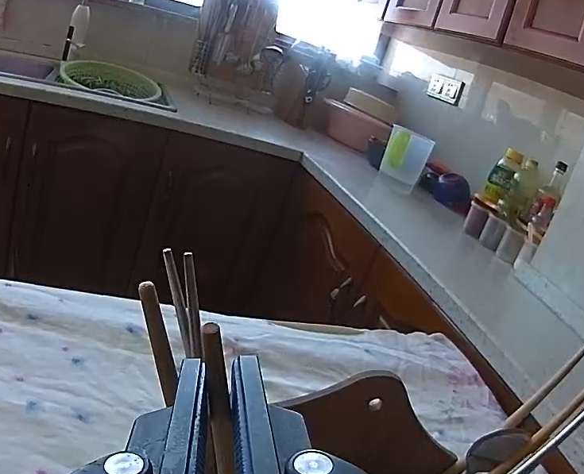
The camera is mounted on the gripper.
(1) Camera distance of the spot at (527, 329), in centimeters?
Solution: Approximately 73.9 cm.
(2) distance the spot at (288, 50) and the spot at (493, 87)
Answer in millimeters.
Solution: Close to 687 mm.
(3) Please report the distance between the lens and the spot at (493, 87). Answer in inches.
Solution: Roughly 57.2 in from the viewpoint.
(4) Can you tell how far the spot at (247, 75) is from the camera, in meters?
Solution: I'd say 1.540 m.
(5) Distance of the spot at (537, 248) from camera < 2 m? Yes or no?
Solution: Yes
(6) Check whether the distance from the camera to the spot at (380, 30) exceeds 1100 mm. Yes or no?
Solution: Yes
